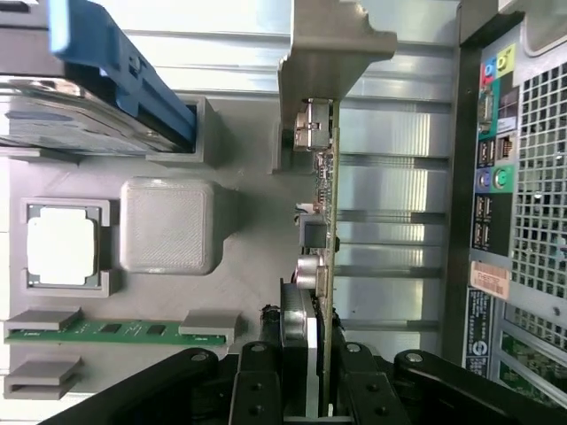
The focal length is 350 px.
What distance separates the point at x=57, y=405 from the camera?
25.1cm
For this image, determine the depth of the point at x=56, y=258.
22.2cm
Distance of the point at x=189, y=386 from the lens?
9.2cm
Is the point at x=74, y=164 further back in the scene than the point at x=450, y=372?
yes
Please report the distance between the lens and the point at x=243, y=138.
23.9cm
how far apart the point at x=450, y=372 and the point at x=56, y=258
23.1cm
